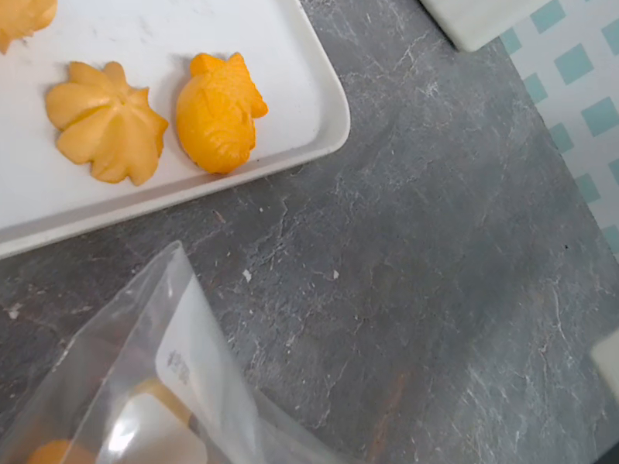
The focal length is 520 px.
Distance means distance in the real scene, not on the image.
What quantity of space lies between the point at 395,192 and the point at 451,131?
0.369ft

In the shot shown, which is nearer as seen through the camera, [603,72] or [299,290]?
[299,290]

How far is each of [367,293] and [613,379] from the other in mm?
160

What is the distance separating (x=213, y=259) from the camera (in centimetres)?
19.6

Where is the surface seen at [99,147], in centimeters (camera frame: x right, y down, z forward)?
(-7.0, -2.6, 16.9)

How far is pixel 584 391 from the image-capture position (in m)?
0.381

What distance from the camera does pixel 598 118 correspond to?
22.61 inches

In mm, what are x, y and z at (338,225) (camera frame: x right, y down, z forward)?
(14, -3, 258)

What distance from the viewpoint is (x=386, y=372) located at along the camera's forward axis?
242 mm

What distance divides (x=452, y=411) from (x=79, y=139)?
21.1 centimetres

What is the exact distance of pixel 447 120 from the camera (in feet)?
1.297

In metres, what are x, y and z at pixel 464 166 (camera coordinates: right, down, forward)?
(0.110, -0.044, 0.387)

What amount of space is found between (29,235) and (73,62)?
0.219 feet

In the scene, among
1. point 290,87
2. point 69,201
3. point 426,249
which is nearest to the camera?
point 69,201

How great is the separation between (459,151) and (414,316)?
162 millimetres

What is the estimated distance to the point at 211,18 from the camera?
245 mm

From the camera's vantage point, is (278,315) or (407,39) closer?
(278,315)

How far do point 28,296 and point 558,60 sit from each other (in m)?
0.592

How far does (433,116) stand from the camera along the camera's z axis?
38.2cm

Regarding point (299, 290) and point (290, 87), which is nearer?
point (299, 290)

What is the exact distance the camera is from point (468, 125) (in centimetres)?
42.1

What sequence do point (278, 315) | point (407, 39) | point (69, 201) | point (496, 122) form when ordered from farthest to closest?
1. point (496, 122)
2. point (407, 39)
3. point (278, 315)
4. point (69, 201)

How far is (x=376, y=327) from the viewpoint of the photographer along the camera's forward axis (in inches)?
9.84
